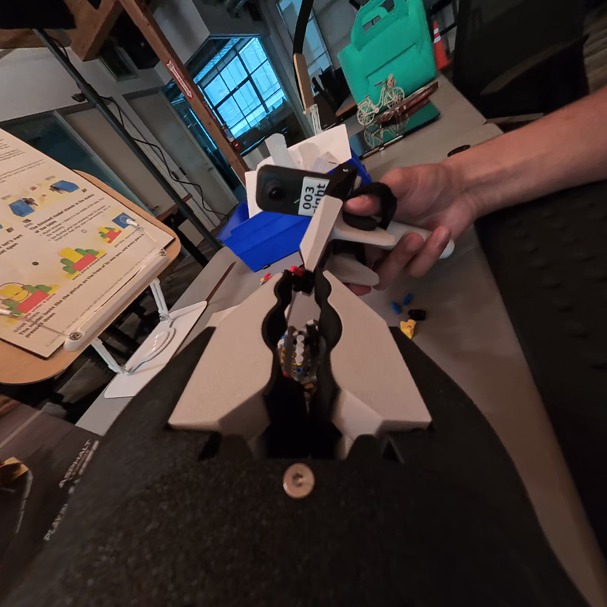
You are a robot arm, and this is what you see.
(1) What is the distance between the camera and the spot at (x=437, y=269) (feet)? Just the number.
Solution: 0.9
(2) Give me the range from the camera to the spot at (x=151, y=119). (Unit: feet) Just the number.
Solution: 14.9
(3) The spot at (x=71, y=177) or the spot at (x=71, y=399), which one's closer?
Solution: spot at (x=71, y=177)
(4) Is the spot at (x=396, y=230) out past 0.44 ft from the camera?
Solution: Yes
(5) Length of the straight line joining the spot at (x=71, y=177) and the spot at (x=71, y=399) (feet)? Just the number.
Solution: 8.7
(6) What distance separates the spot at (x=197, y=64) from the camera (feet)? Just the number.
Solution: 15.7
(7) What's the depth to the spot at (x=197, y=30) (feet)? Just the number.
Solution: 13.8
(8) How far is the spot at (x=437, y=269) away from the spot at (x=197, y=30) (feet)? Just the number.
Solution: 20.5
